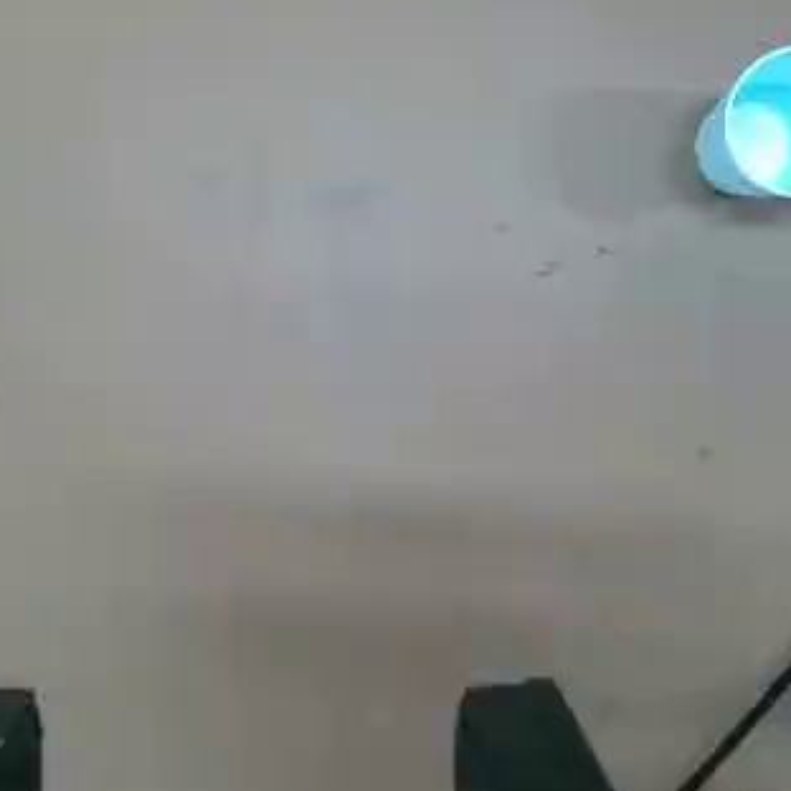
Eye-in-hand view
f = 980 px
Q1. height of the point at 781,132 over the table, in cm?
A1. Approx. 1.7 centimetres.

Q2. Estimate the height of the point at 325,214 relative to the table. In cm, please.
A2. Approx. 0.0 centimetres.

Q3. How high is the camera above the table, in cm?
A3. Approx. 60.1 centimetres.

